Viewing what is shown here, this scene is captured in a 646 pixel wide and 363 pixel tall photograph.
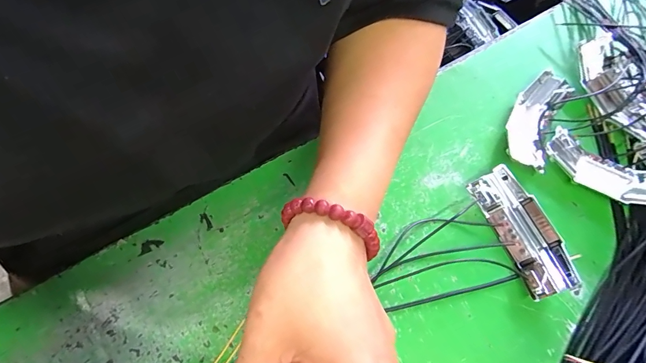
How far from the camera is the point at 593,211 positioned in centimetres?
29.9

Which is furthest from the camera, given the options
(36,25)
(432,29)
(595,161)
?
(595,161)

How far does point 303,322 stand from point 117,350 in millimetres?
175

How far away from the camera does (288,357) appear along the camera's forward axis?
166 millimetres

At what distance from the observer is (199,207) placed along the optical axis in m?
0.301

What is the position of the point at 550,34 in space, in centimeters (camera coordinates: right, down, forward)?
(23.2, -14.9, 37.9)

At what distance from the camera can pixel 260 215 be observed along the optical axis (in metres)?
0.298

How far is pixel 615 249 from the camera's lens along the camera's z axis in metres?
0.291

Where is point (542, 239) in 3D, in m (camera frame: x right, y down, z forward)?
(0.167, 0.044, 0.284)

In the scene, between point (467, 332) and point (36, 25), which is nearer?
point (36, 25)

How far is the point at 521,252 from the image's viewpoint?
281 millimetres

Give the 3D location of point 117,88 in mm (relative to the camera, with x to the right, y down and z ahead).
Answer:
(-81, -37, 146)

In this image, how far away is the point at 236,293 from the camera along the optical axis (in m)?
0.274

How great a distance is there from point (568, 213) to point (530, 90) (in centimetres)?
11.6

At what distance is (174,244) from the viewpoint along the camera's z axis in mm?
289

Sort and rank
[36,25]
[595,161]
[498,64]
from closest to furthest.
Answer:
[36,25] < [595,161] < [498,64]

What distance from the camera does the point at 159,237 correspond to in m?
0.291

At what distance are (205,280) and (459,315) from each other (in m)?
0.189

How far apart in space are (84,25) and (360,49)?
0.158 metres

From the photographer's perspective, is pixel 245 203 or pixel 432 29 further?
pixel 245 203

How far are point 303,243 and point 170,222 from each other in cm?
16.1

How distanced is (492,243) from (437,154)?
0.086 m

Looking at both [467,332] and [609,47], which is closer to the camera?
[467,332]
